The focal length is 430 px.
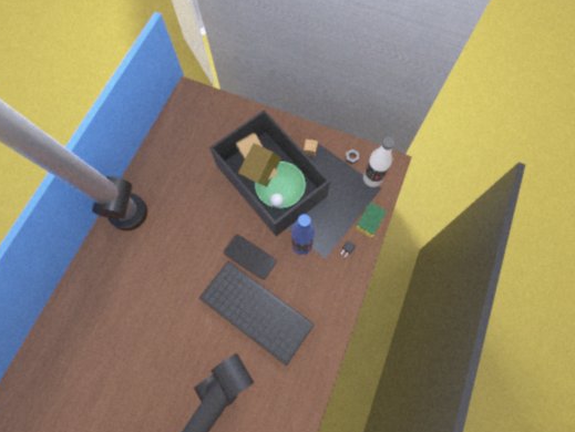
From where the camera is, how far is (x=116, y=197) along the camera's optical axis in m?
1.14

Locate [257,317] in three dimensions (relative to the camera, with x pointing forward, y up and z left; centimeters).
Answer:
(117.8, -27.5, 8.1)

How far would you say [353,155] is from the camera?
1350 millimetres

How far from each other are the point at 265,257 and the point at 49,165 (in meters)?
0.59

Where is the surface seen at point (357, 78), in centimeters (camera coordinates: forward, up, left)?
(144.2, 46.8, -23.7)

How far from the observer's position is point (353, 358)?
6.418ft

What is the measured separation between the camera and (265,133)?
1.38 m

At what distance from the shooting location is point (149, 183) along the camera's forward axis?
132.6 centimetres

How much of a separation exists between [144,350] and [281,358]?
0.37m

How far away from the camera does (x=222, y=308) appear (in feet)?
3.89

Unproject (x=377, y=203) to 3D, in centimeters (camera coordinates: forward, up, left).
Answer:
(129.9, 3.9, -27.2)

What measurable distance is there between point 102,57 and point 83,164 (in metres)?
1.81

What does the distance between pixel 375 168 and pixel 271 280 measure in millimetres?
430

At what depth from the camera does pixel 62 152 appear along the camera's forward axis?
3.044 feet

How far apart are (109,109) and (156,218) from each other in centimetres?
33.9

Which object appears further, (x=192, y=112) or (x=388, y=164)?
(x=192, y=112)

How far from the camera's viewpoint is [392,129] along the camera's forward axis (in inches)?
64.27

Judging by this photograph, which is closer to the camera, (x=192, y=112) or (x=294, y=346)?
(x=294, y=346)

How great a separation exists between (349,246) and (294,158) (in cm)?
31.6

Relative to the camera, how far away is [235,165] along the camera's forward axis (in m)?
1.34
